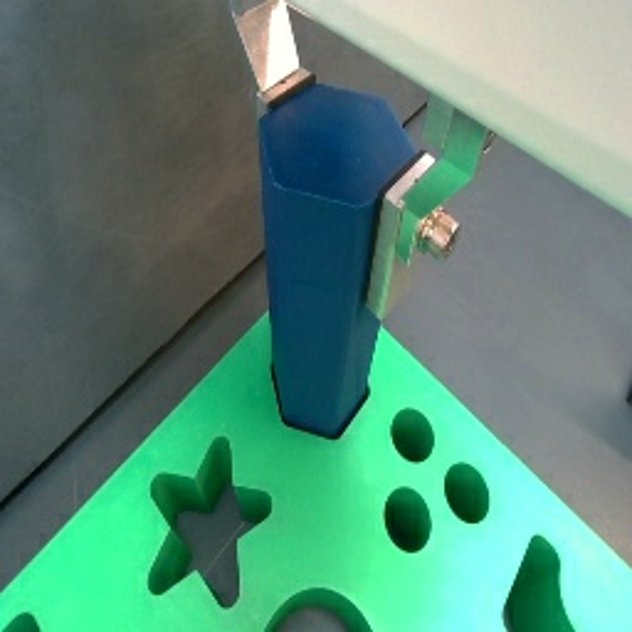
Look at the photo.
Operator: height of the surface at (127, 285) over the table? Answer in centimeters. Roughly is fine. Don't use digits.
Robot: five centimetres
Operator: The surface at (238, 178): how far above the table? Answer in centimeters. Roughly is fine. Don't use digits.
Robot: six centimetres
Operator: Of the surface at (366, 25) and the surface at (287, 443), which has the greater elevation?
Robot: the surface at (366, 25)
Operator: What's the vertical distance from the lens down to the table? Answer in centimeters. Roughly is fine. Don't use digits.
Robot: twenty-three centimetres
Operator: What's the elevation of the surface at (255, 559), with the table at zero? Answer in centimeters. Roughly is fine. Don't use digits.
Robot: five centimetres
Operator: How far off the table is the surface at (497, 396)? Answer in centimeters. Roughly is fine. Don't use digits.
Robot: zero centimetres
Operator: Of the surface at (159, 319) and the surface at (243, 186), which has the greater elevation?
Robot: the surface at (243, 186)
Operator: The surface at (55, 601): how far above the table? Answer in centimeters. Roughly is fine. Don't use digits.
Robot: five centimetres
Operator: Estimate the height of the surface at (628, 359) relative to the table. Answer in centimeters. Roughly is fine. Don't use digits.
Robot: zero centimetres
